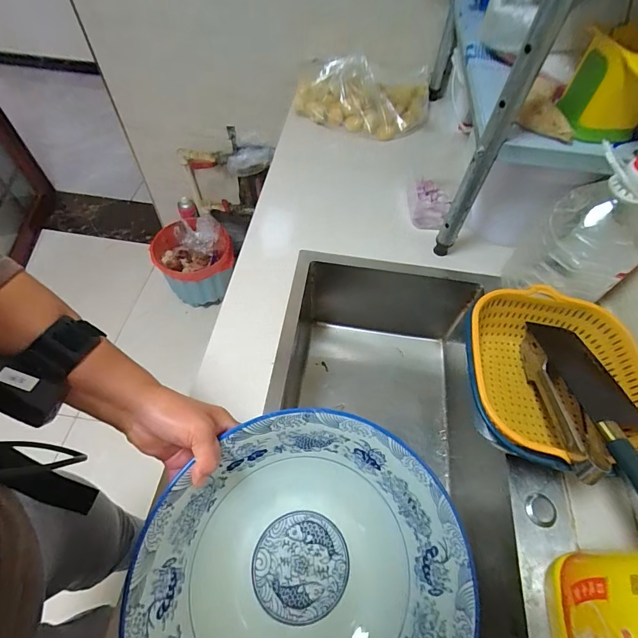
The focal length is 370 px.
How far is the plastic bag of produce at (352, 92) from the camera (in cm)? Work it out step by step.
Endpoints: (297, 85), (428, 112)
Real span ≈ 31.0 cm
Apparent span = √((428 − 297)² + (112 − 85)²) = 134 px
Depth = focal length × real span ÷ apparent span = 370 × 31.0 ÷ 134 = 85.6 cm
